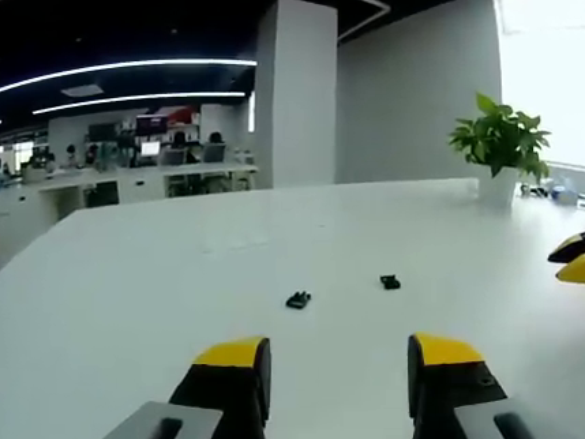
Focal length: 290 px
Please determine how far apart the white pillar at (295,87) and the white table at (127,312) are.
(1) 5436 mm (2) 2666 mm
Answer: 2
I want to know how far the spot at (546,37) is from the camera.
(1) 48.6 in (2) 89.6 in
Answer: 1
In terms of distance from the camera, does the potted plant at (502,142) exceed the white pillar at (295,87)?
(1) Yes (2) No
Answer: 2
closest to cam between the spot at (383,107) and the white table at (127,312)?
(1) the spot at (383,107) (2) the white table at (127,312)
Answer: 2
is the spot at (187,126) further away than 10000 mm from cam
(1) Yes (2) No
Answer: 2
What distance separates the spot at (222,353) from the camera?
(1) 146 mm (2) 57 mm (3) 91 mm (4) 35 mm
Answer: 3
